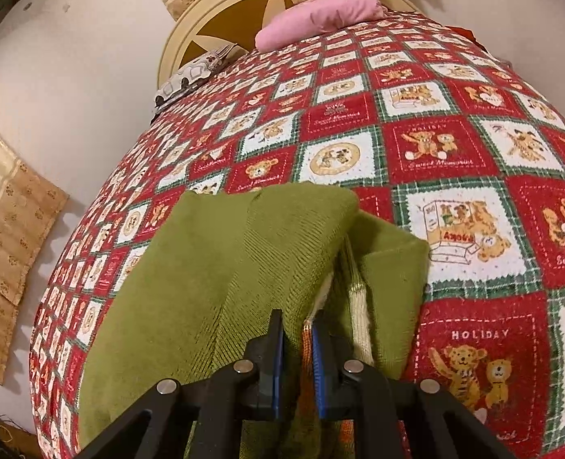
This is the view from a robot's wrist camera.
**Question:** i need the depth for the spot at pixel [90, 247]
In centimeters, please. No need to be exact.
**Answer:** The spot at pixel [90, 247] sits about 50 cm away.

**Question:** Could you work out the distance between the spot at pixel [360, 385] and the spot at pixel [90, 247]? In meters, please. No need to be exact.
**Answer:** I get 0.68 m.

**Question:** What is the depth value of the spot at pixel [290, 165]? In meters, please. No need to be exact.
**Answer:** Close to 0.26 m.

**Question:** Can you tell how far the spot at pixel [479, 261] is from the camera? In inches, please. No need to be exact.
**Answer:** Maybe 4 in.

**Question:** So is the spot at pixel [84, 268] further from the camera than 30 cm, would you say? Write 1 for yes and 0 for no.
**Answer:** 1

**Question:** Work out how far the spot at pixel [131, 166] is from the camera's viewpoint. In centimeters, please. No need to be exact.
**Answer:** Somewhere near 81 cm.

